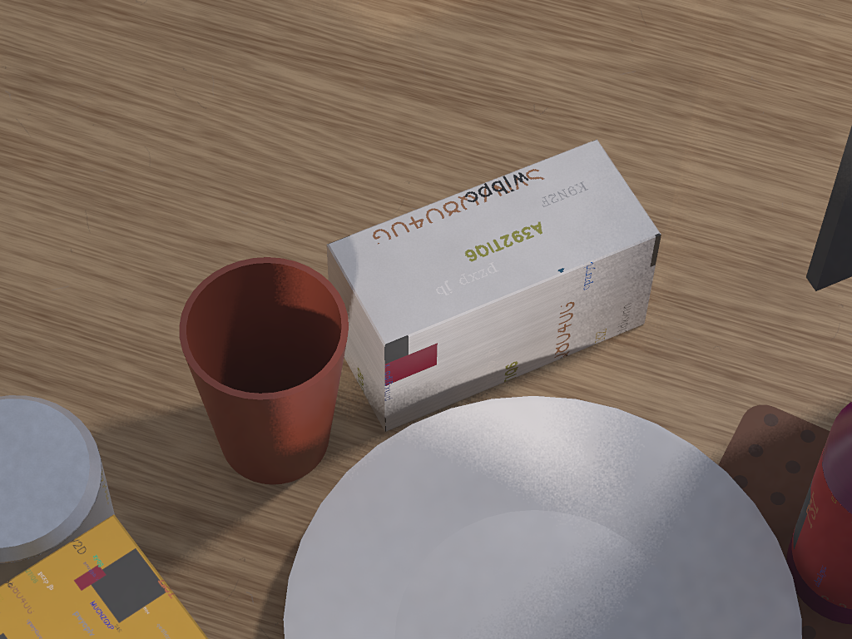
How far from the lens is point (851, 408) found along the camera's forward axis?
81.1 centimetres

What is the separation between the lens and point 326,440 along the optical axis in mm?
912

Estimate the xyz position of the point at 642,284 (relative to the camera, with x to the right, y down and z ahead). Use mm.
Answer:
(99, -16, 933)

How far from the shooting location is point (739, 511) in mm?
886

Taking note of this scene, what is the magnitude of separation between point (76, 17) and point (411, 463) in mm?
326

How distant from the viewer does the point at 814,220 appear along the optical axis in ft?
3.281

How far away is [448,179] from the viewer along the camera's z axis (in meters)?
1.011

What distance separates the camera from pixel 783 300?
97.4cm

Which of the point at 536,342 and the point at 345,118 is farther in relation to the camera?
the point at 345,118

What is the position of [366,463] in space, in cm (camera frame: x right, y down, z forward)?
(-2.6, 6.3, 89.4)

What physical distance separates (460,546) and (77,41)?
350 millimetres

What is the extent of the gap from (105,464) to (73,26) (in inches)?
10.32

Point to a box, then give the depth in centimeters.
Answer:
[493,282], 88.8 centimeters

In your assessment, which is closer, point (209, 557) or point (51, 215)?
point (209, 557)

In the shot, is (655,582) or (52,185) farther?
(52,185)

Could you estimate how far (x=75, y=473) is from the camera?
0.793m

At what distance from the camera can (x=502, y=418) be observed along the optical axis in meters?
0.911

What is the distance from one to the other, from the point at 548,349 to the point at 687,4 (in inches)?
9.39
